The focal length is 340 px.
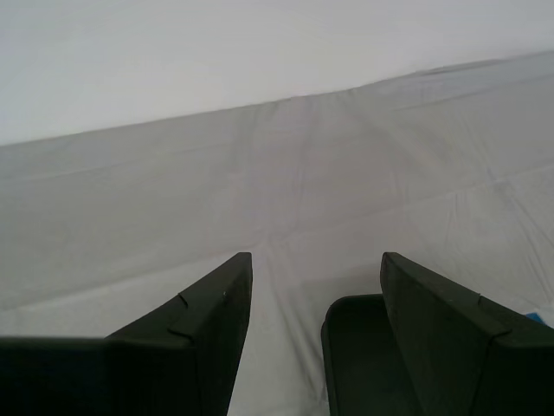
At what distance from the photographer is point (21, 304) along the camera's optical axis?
35.6 cm

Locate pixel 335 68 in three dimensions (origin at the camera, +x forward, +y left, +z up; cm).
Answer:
(49.3, -7.4, 20.8)

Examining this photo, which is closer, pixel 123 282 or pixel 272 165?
pixel 123 282

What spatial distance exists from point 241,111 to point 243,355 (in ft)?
1.082

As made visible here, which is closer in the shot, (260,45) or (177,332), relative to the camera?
(177,332)

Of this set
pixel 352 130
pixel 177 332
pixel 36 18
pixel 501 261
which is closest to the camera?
pixel 177 332

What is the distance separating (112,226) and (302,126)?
0.931ft

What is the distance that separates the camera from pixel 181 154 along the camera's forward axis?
45.6 centimetres

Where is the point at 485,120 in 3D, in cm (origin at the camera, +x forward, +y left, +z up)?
(52.0, -30.9, 14.0)

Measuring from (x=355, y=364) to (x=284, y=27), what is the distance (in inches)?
15.43

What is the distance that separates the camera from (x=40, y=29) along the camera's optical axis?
33.3cm

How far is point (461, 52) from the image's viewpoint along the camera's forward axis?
545 mm

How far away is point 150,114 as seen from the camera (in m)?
0.467

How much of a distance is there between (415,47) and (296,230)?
0.338 m

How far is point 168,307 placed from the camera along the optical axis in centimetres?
6.8

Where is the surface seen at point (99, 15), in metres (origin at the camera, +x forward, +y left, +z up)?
(0.336, 0.184, 0.195)

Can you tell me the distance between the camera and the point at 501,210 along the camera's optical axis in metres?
0.448

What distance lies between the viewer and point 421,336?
8.0cm

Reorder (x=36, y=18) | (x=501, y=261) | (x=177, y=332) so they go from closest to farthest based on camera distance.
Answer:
(x=177, y=332) → (x=36, y=18) → (x=501, y=261)

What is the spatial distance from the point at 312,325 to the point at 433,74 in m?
0.452

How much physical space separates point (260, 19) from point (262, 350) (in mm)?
369

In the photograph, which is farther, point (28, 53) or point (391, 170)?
point (391, 170)

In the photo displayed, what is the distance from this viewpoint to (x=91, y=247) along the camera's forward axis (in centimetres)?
38.9
